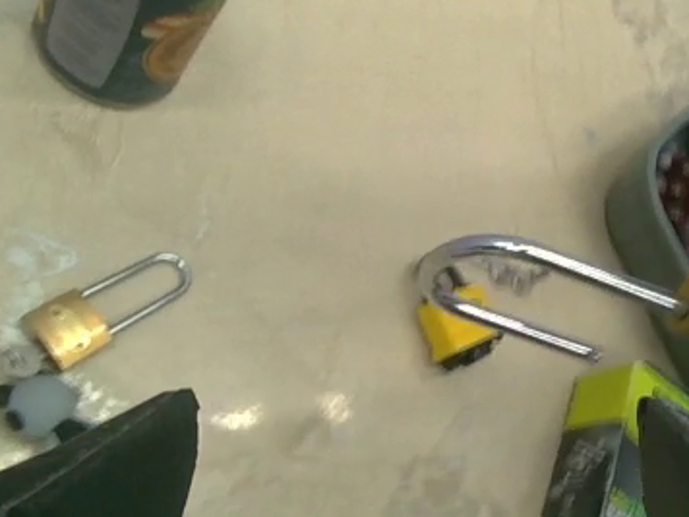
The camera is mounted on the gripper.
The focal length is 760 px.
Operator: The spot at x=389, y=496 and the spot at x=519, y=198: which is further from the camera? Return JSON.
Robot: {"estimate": "spot at x=519, y=198"}
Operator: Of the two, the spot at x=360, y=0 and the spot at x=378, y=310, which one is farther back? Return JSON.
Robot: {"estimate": "spot at x=360, y=0"}
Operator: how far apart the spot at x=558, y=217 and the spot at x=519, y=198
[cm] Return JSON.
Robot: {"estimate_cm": 3.7}
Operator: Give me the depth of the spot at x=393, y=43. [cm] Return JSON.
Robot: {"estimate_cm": 51.9}
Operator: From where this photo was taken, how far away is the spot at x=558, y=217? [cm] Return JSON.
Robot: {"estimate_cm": 54.4}
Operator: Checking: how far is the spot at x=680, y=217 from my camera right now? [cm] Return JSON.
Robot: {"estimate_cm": 53.0}
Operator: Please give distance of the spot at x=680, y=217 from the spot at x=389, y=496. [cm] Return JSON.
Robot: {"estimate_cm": 30.0}
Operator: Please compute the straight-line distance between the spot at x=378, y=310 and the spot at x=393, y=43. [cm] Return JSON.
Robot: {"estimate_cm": 19.2}
